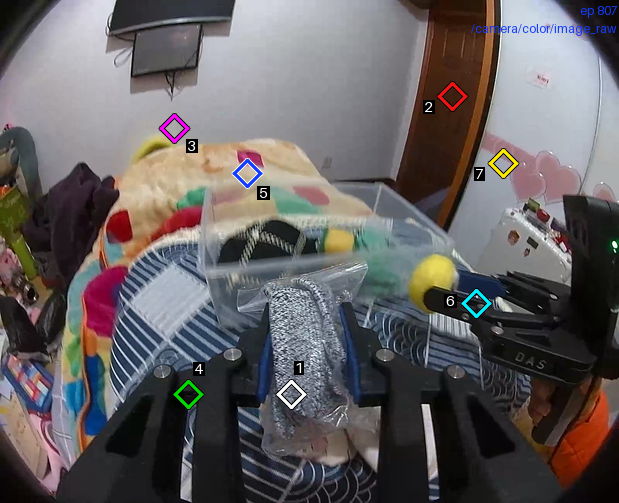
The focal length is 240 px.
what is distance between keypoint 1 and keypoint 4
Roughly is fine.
The segment joining keypoint 1 and keypoint 4 has a length of 0.04 m.

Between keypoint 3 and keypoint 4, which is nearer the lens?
Between keypoint 4 and keypoint 3, the lens is nearest to keypoint 4.

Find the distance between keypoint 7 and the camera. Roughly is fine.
The picture puts keypoint 7 at a depth of 0.87 m.

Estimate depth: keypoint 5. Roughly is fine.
In this image, the depth of keypoint 5 is roughly 0.62 m.

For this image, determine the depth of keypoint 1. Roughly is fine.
The range from the camera to keypoint 1 is 0.08 m.

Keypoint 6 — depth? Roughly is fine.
In camera coordinates, keypoint 6 has a depth of 0.13 m.

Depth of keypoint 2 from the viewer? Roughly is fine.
As far as I can tell, keypoint 2 is 1.43 m from the camera.

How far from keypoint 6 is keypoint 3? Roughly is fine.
Keypoint 6 lies at a distance from keypoint 3 of about 1.55 m.

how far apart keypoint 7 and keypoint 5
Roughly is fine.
As the crow flies, keypoint 7 to keypoint 5 is 1.24 m.

